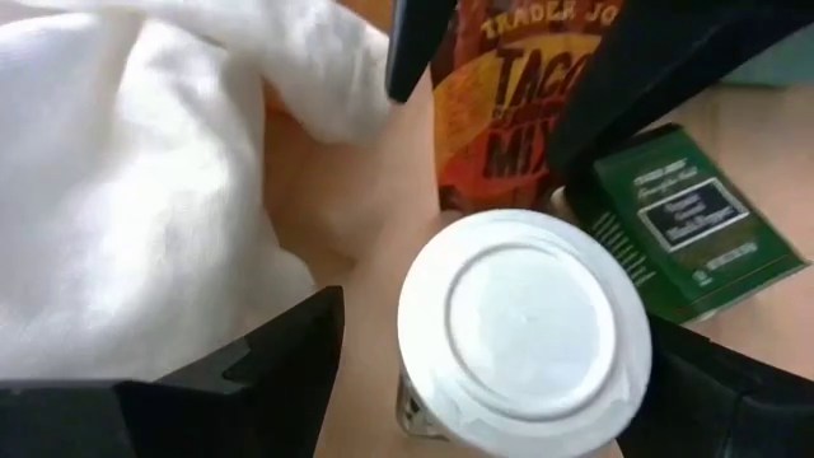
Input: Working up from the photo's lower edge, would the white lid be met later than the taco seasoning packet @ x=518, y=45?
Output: no
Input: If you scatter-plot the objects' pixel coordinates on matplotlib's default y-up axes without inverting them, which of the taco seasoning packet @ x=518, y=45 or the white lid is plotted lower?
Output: the taco seasoning packet
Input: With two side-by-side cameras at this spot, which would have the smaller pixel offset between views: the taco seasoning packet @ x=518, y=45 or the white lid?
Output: the taco seasoning packet
